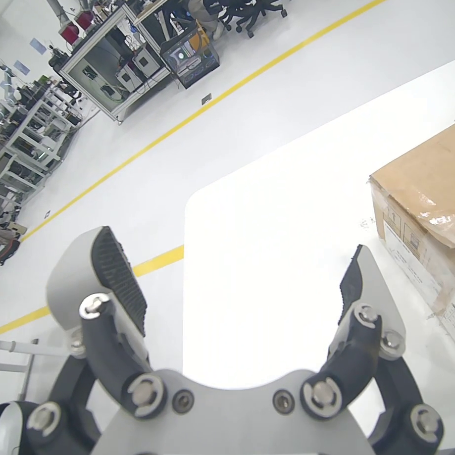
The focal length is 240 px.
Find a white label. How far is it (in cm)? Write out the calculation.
Location: (413, 264)
Edges: (384, 229), (436, 298)
Size in pixels = √((436 - 384)² + (298 - 229)²) = 86 px
Actual size ≈ 10.2 cm
Distance = focal length × actual size / size in pixels = 240 × 10.2 / 86 = 28.5 cm
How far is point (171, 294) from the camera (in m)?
1.406
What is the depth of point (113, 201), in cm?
229.6
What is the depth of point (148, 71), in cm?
272.1
